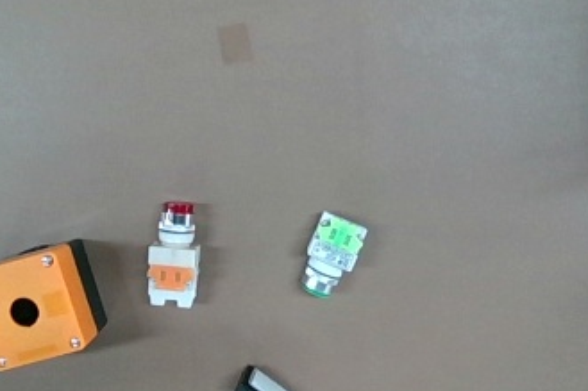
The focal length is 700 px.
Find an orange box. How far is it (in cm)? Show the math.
Pixel: (38, 307)
Edges: (21, 256), (52, 357)
Size in the image = √((52 − 21)² + (357 − 256)²) = 106 px
Real size ≈ 7.8 cm
Distance = focal length × real size ÷ size in the image = 700 × 7.8 ÷ 106 = 51.5 cm
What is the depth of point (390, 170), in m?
0.56
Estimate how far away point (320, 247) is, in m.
0.54
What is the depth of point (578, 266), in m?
0.57
